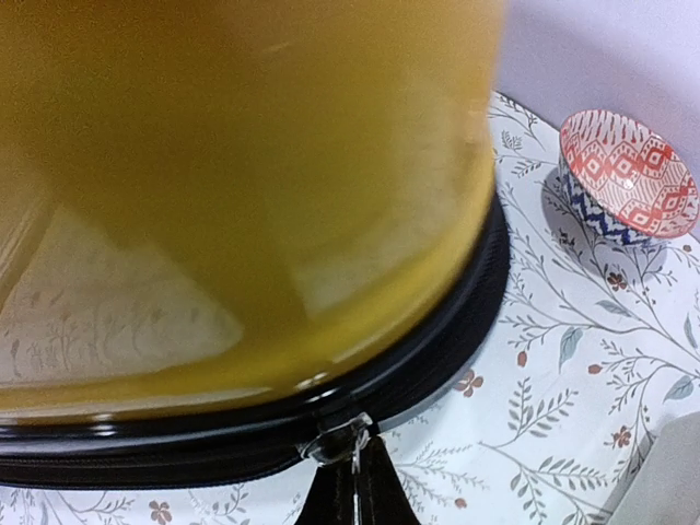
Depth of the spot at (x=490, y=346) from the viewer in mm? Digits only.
206
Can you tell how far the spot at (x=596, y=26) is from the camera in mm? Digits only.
201
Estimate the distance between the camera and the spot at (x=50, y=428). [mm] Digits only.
68
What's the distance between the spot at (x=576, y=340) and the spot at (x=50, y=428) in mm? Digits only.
256
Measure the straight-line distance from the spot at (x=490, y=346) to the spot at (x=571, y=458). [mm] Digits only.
86
